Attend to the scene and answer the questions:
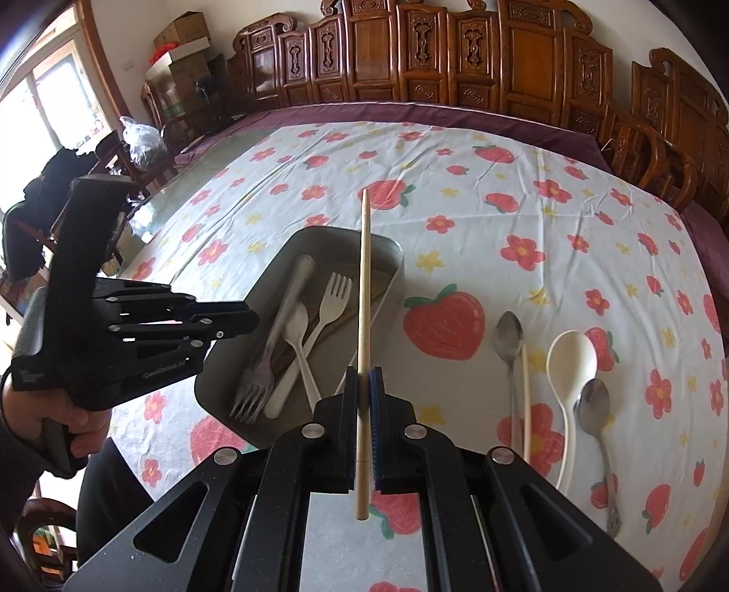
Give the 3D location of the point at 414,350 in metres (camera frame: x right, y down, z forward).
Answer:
(0.046, 0.039, 0.247)

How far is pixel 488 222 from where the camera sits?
32.3 centimetres

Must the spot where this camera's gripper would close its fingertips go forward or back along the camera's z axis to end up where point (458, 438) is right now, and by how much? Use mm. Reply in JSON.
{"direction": "forward", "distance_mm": 68}

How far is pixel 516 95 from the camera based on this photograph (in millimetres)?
749

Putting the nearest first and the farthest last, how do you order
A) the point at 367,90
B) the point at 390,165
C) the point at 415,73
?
the point at 390,165 → the point at 415,73 → the point at 367,90

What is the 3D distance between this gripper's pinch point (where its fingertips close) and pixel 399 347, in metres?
0.126

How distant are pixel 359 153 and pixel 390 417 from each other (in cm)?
50.8

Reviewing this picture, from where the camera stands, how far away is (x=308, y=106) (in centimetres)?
115.4

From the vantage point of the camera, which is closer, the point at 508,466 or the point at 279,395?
the point at 508,466

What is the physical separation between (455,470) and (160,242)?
0.601m

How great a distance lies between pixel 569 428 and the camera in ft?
0.582

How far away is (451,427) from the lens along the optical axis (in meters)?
0.203

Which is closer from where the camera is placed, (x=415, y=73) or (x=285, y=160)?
(x=285, y=160)

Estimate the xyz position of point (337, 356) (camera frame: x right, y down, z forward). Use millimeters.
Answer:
(-23, 45, 254)

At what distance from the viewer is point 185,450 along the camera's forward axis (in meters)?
0.218

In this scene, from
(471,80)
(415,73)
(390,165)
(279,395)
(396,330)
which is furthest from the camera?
(415,73)

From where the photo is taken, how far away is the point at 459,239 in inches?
12.33

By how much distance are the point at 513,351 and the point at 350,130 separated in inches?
23.02

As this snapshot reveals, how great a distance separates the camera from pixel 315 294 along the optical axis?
29.8 centimetres

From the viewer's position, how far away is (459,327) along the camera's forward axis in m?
0.252

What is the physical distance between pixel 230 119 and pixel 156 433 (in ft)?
6.095

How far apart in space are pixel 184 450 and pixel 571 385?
376mm

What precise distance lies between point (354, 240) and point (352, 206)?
12.5cm

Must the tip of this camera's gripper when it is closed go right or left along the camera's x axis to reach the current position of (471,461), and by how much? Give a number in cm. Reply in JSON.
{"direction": "right", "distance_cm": 3.1}

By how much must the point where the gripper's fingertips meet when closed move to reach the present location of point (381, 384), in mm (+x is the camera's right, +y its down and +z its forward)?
(6, -6, -22)

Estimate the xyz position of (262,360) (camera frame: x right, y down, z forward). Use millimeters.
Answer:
(-99, 52, 262)

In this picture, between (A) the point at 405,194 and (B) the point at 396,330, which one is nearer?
(B) the point at 396,330
